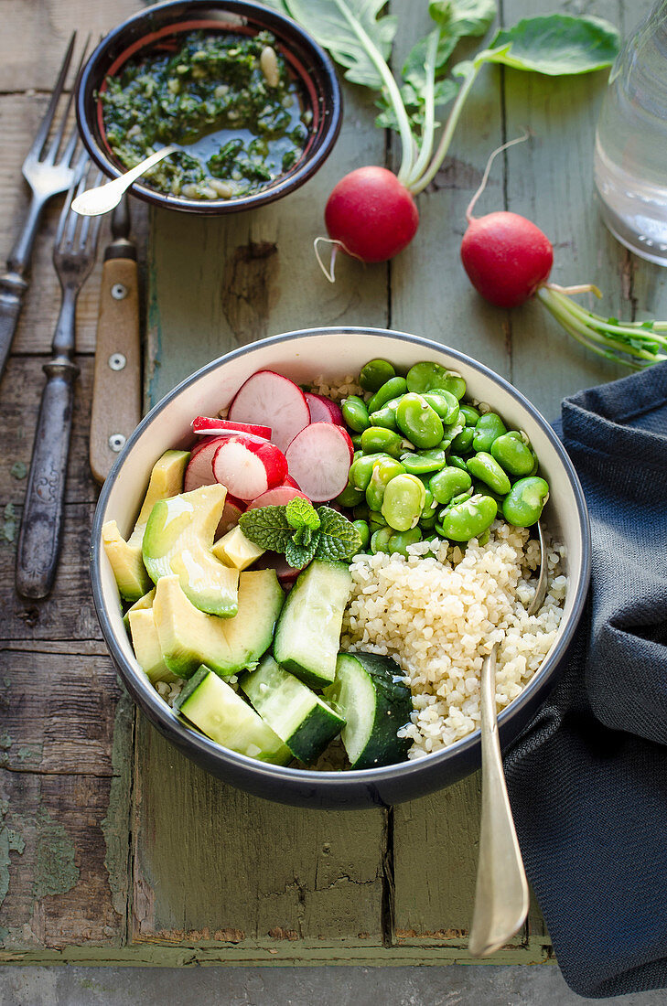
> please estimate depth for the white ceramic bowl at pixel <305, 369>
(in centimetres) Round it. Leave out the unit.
50
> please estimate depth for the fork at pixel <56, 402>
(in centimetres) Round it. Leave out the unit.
53
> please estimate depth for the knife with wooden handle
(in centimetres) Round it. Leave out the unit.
54
